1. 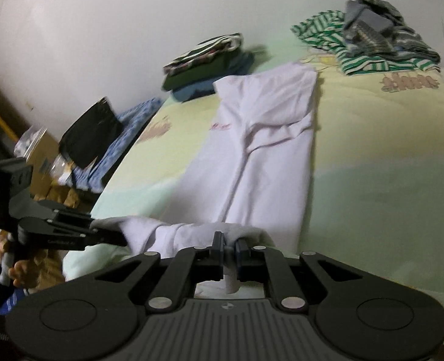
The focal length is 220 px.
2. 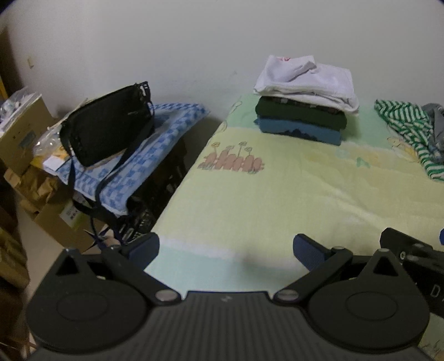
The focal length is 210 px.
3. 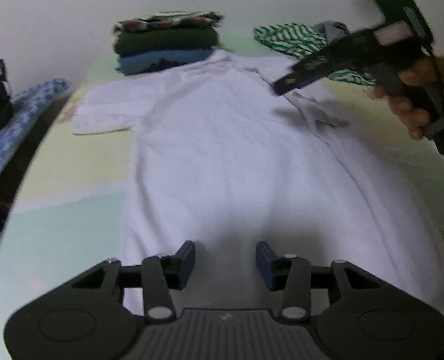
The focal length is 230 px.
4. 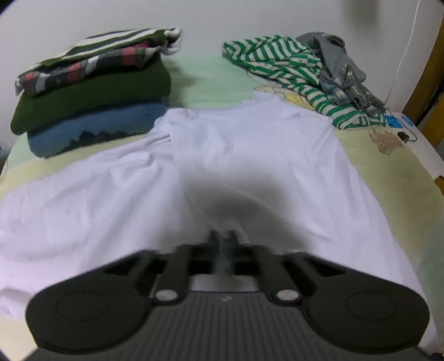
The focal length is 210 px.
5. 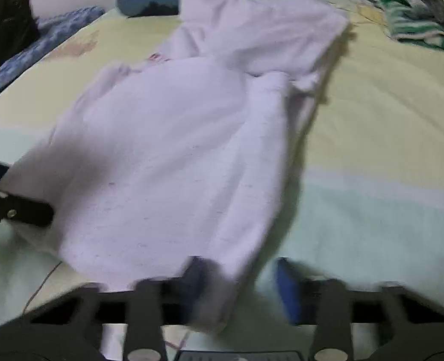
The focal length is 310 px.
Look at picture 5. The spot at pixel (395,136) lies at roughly 8.4 inches from the camera.
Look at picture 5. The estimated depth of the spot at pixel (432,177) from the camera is 7.2 inches.
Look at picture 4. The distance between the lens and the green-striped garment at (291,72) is 13.7 inches.
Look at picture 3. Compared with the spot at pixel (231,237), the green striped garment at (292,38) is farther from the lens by 13.4 inches.
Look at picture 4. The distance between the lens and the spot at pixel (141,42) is 7.0 inches.
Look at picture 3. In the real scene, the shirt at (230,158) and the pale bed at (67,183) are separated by 7.4 inches, point to point.
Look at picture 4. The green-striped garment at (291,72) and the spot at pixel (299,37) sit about 7.2 inches from each other.
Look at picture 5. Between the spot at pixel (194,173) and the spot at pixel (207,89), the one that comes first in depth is the spot at pixel (194,173).
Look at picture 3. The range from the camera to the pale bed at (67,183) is 8.5 inches.
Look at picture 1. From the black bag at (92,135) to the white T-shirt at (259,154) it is 27.3 inches.
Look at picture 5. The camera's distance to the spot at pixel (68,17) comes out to 27.8 inches.
